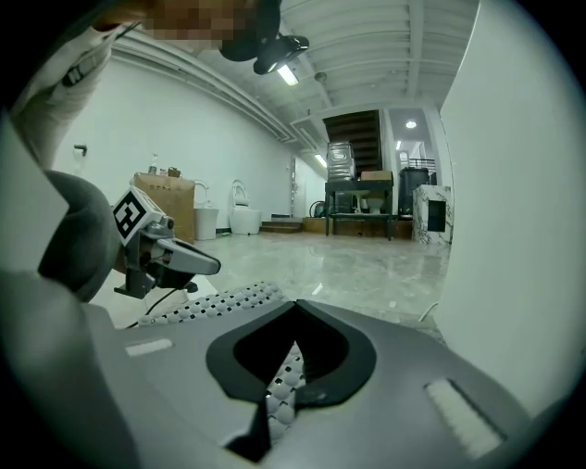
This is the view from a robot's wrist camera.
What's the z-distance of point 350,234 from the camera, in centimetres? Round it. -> That's 223 centimetres.
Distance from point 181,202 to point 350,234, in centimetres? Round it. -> About 232 centimetres.
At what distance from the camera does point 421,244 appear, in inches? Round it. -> It's about 52 inches away.
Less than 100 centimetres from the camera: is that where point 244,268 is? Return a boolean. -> True
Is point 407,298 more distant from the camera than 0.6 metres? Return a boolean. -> False
